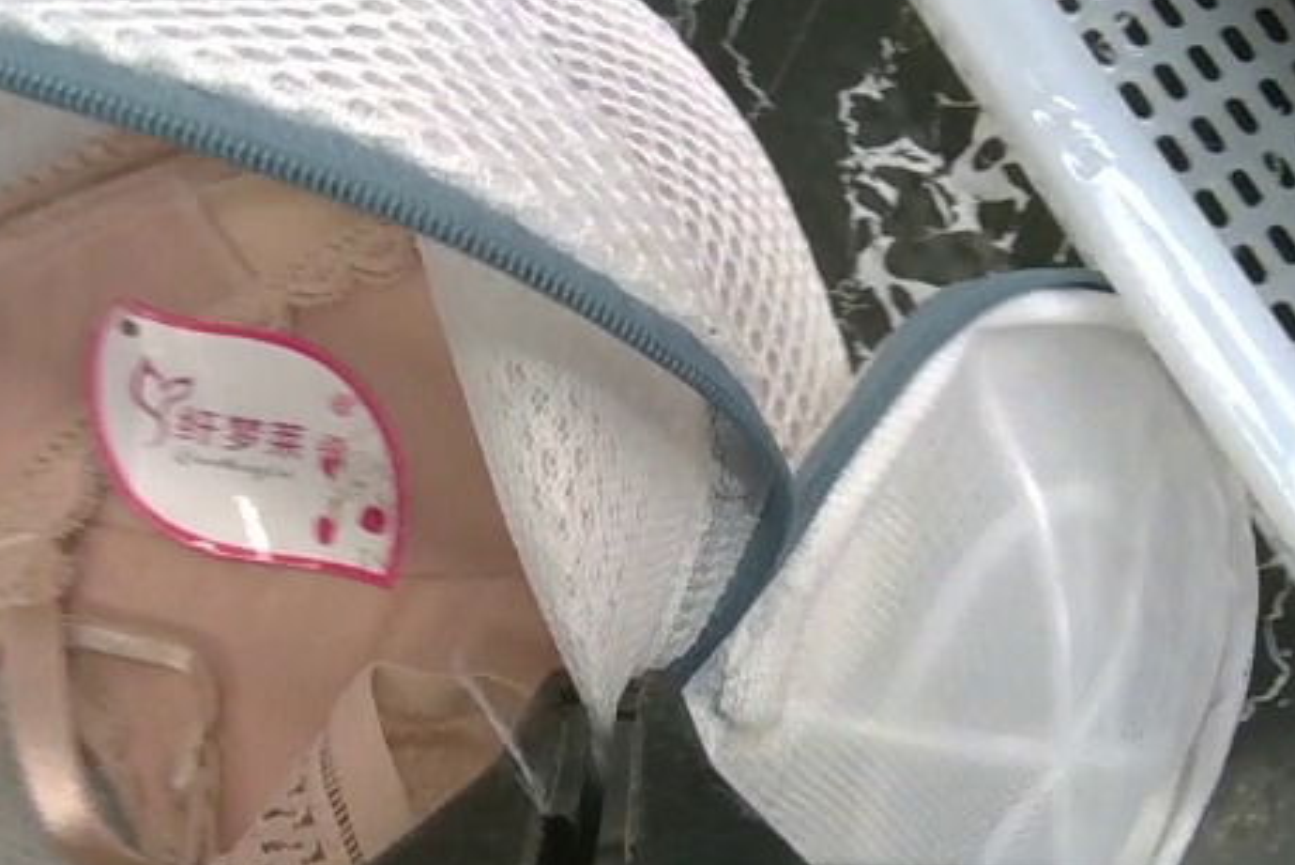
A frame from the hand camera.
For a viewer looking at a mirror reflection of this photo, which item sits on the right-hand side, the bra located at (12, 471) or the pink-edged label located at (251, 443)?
The bra.

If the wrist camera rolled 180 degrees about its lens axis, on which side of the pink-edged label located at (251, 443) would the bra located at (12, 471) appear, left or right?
Right.

